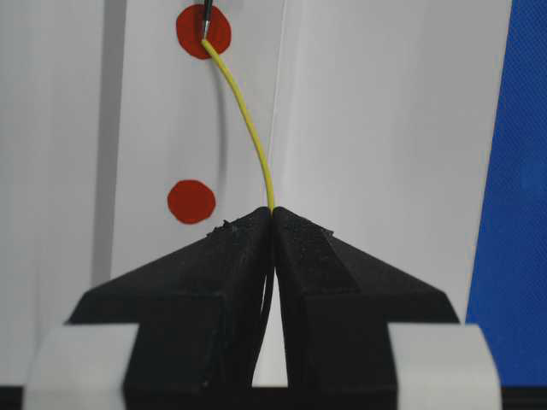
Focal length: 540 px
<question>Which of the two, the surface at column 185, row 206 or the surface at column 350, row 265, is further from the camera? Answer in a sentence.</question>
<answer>The surface at column 185, row 206 lies farther out.</answer>
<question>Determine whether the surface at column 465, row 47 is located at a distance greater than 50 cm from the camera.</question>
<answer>no</answer>
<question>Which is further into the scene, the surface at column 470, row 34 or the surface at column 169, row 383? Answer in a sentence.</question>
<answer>The surface at column 470, row 34, it's more distant.</answer>
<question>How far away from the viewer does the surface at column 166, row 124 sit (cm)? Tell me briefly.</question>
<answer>About 18.5 cm.</answer>
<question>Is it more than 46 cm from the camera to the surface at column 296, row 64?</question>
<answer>no</answer>
